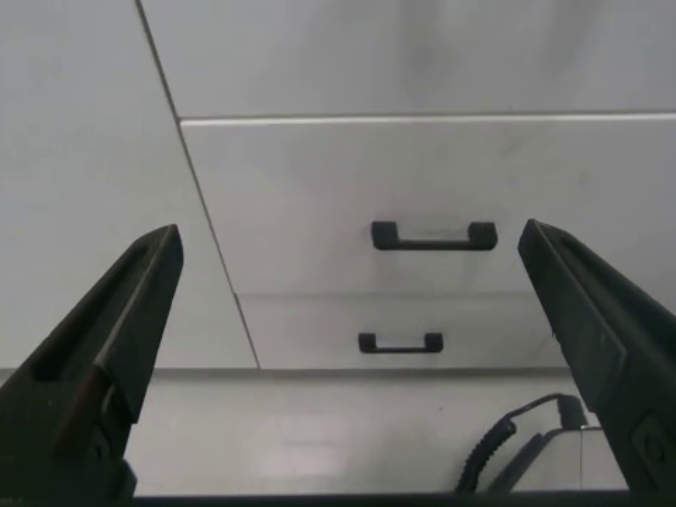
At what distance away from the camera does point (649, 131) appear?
0.31 m

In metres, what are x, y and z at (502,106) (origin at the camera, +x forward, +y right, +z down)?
(0.294, 0.103, -0.093)

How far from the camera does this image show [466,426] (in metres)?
0.66

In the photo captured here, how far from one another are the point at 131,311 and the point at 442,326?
0.46 metres

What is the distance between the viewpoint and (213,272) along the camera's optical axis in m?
0.42

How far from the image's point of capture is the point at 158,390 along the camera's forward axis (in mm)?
674

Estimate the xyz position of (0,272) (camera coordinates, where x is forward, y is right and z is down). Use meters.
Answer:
(0.402, -0.309, 0.017)

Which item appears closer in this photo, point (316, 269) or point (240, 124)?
point (240, 124)

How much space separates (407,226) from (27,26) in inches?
11.13

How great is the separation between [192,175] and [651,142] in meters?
0.32

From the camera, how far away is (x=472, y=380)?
0.69 metres

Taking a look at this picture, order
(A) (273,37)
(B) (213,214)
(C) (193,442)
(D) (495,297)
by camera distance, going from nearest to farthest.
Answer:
(A) (273,37) → (B) (213,214) → (D) (495,297) → (C) (193,442)

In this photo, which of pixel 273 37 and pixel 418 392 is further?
pixel 418 392

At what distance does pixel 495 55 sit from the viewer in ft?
0.88

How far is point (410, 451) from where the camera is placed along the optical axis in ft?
2.08

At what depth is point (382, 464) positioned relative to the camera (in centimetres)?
62.3

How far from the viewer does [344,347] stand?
55.2 centimetres

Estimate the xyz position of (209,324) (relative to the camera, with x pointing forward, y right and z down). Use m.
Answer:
(0.495, -0.142, 0.078)

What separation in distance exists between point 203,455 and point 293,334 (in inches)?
9.97

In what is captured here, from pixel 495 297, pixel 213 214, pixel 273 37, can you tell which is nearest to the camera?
pixel 273 37

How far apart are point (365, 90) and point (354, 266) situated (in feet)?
0.59

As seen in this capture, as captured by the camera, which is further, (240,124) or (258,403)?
(258,403)

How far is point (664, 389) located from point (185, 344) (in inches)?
20.24
